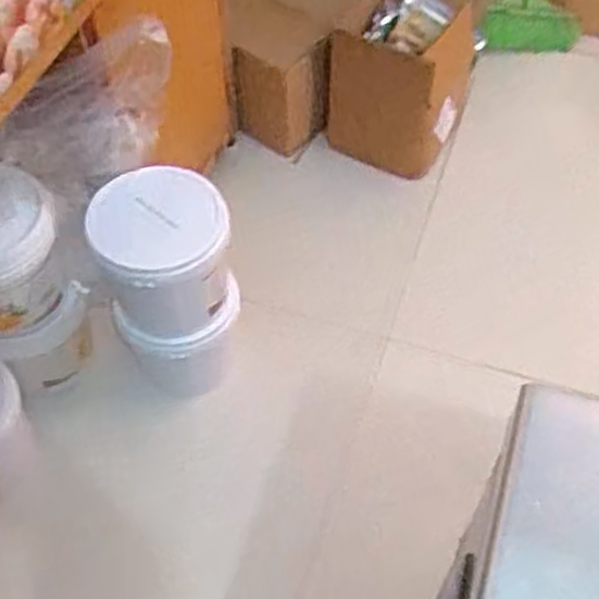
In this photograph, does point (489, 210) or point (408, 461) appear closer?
point (408, 461)

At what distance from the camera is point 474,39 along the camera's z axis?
169.4 cm

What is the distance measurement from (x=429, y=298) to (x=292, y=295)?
332 millimetres

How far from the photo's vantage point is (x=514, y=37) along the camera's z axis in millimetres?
1935

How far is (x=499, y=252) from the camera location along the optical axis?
179.3cm

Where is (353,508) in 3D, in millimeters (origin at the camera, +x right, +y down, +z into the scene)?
(98, 376, 1438)

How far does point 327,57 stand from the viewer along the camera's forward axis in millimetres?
1665

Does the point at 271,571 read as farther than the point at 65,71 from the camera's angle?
Yes

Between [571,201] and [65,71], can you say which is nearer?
[65,71]

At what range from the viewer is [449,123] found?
1.72m

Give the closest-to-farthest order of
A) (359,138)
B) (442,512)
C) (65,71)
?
1. (65,71)
2. (442,512)
3. (359,138)

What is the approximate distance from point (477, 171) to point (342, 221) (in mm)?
344

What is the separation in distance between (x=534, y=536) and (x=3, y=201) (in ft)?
2.81

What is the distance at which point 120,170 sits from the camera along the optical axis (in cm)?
121.4

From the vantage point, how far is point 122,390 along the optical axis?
146.4 centimetres

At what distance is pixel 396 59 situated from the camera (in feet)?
5.46

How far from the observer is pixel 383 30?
1658mm

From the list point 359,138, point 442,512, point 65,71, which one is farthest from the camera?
point 359,138

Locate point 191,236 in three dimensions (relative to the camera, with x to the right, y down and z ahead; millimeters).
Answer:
(-147, -86, 1124)

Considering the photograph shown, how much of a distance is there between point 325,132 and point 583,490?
4.397 feet

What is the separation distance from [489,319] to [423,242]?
9.12 inches

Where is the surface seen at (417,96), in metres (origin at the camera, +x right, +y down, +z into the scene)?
(0.241, -0.411, 1.643)

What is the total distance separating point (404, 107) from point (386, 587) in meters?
0.94
